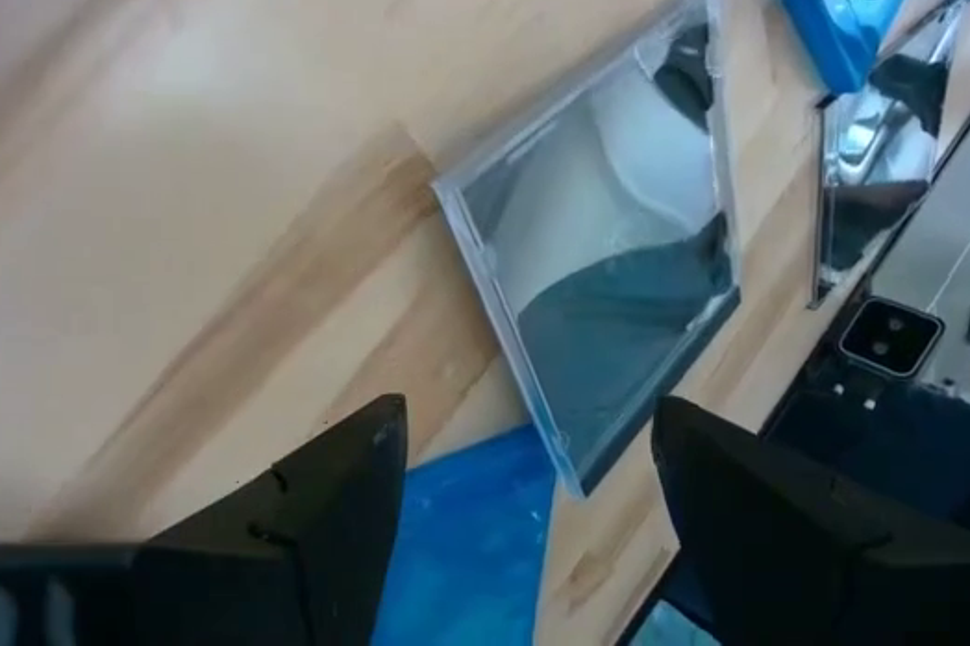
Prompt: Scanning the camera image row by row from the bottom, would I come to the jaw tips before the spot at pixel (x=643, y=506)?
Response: no

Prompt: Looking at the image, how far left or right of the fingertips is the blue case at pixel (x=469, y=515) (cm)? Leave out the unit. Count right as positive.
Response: -1.5

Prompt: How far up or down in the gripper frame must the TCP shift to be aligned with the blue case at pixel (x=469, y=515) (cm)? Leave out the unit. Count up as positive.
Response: -10.0

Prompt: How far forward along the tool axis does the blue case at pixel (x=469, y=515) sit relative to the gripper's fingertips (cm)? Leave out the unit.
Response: 10.1

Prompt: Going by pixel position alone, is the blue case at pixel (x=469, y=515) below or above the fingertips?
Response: below

